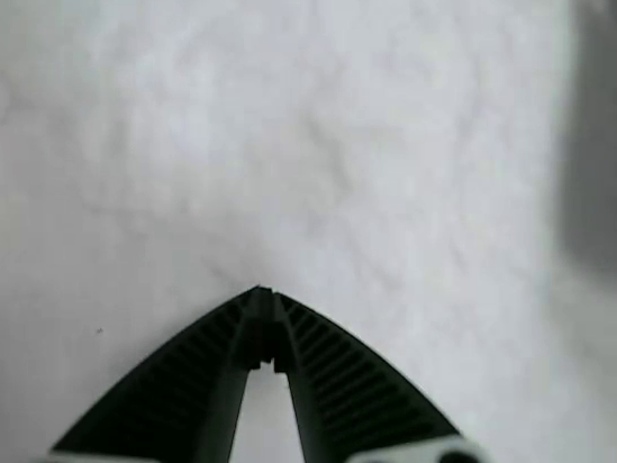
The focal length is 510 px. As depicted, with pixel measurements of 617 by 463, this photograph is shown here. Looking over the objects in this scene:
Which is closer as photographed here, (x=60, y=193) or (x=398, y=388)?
(x=398, y=388)

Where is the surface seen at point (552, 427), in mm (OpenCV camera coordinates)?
(62, 50, 131)

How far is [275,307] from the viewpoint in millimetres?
123

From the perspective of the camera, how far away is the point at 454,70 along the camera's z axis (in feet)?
0.41

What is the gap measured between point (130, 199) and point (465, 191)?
0.283 feet

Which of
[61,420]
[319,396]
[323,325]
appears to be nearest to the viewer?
[319,396]

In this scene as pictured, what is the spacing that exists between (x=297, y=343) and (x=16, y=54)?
0.10 meters

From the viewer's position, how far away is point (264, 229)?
0.432ft

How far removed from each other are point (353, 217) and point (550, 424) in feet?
0.24

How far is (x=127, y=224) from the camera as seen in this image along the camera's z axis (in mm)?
134

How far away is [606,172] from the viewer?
0.12 m

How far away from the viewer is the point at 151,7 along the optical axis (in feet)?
0.42

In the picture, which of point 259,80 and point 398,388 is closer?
point 398,388

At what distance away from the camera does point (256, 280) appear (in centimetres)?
13.3

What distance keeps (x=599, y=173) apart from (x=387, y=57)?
5.9 centimetres

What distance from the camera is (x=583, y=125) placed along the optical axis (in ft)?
0.41

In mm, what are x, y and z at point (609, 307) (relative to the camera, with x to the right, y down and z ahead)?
(74, 19, 127)

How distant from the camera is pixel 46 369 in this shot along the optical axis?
139 mm

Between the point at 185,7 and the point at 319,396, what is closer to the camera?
the point at 319,396

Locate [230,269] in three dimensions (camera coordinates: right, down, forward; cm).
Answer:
(-2.0, 1.0, 13.3)

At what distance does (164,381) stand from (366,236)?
6.1 cm

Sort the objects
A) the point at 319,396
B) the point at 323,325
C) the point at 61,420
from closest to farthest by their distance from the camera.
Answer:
the point at 319,396, the point at 323,325, the point at 61,420

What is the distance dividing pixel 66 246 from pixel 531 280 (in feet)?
0.40
